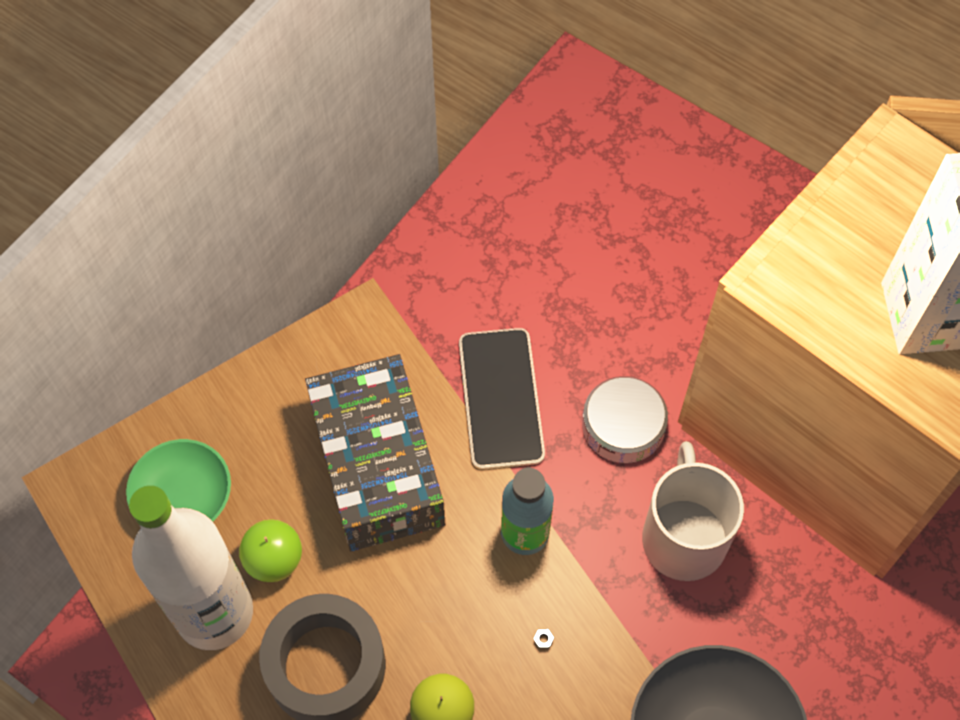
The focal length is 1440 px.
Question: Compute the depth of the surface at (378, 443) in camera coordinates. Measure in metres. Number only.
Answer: 1.40

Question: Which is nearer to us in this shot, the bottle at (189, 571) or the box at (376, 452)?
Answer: bottle

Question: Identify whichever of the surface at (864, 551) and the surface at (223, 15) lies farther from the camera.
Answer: surface at (223, 15)

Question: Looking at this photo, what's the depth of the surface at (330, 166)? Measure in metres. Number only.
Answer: 1.88

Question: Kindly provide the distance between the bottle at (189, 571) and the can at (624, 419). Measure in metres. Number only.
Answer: 0.47

